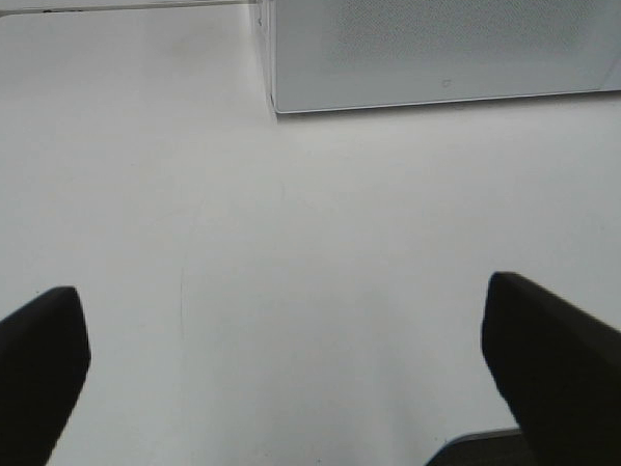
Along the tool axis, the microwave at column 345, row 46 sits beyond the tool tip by 40.3 centimetres.
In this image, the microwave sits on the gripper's right.
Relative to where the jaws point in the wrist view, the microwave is 4.6 centimetres up.
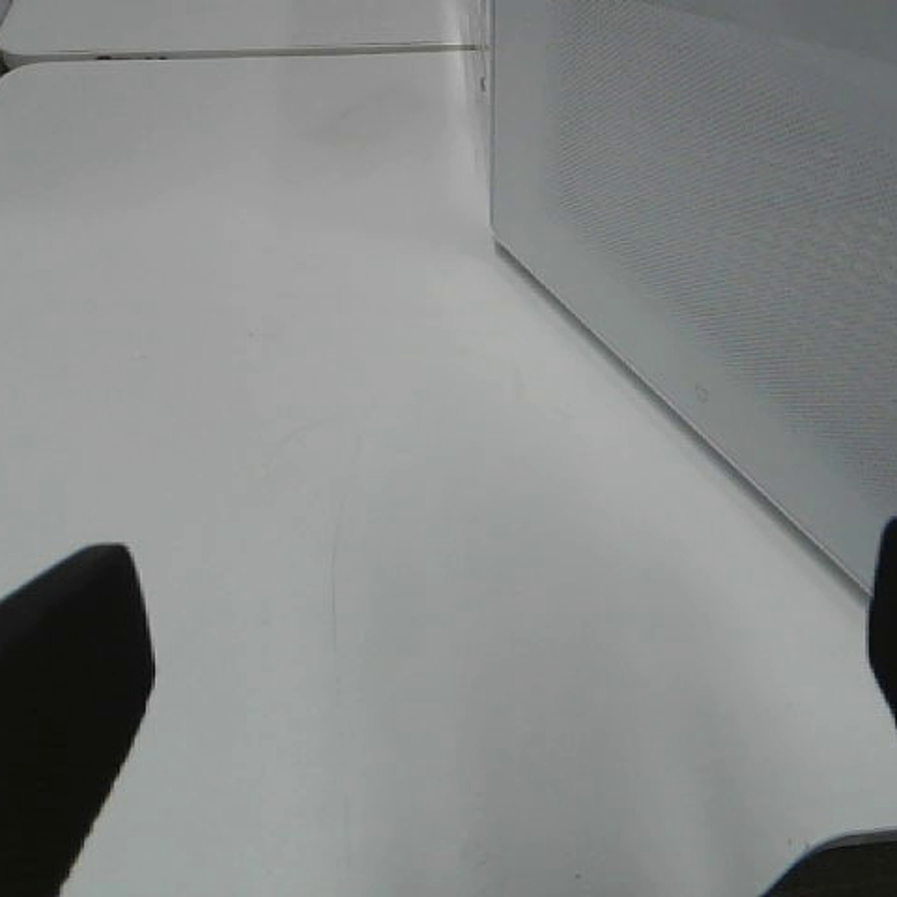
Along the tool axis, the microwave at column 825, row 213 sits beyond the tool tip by 23.4 centimetres.
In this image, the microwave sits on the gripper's right.
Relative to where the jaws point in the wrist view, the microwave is 1.9 centimetres up.
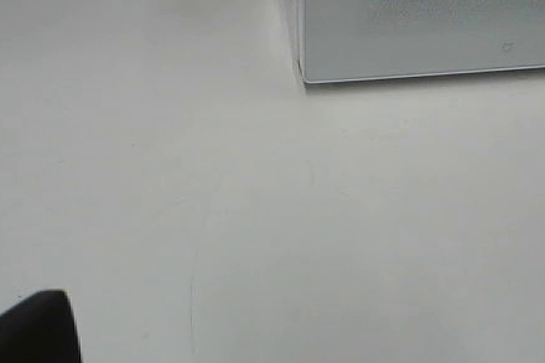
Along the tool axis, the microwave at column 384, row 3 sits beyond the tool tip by 40.3 centimetres.
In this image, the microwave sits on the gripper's right.
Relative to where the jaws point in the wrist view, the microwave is 4.6 centimetres up.
